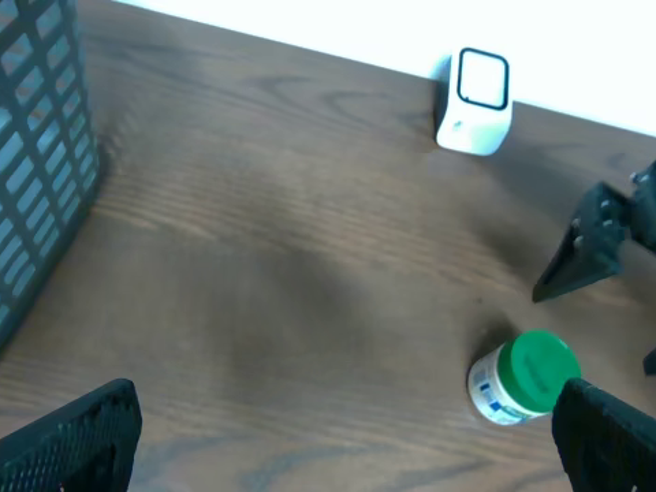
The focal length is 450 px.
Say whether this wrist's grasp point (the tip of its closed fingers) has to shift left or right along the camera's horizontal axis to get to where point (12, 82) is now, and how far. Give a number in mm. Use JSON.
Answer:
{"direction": "left", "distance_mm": 185}

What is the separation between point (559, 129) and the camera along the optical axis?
2.198 ft

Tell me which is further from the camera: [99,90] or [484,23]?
[484,23]

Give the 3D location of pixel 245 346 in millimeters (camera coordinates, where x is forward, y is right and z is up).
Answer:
(407, -75, -91)

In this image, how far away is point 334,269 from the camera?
46.6 centimetres

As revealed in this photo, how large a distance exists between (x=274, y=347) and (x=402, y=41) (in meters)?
0.465

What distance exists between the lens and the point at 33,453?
0.225 ft

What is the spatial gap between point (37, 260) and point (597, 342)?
56.0cm

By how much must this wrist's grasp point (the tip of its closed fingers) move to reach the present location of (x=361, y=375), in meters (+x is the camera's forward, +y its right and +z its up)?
(0.320, 0.029, -0.087)

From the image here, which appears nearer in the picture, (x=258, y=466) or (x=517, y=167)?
(x=258, y=466)

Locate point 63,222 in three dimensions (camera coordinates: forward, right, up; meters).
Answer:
(0.384, -0.225, 0.020)

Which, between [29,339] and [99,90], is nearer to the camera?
[29,339]

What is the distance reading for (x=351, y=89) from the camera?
619mm

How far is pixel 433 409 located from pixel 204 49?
529 millimetres

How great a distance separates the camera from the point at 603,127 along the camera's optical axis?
69.7cm

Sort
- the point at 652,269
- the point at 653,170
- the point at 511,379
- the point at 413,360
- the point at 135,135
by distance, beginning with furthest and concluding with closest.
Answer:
the point at 652,269
the point at 135,135
the point at 413,360
the point at 511,379
the point at 653,170

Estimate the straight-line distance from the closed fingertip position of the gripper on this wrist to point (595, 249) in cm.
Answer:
21.1

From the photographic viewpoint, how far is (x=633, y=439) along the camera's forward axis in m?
0.069

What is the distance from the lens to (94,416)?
0.278ft

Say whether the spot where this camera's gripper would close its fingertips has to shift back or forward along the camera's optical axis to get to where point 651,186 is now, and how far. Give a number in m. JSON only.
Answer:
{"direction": "forward", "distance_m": 0.168}

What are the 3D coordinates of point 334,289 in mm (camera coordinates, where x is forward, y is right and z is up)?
(455, 7, -44)

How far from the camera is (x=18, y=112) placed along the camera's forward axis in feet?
0.895

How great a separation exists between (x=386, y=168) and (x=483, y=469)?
346 mm

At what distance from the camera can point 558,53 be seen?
61.2cm

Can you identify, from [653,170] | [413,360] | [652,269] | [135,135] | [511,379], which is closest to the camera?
[653,170]

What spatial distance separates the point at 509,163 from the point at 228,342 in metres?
0.444

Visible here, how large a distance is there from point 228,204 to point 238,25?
0.308m
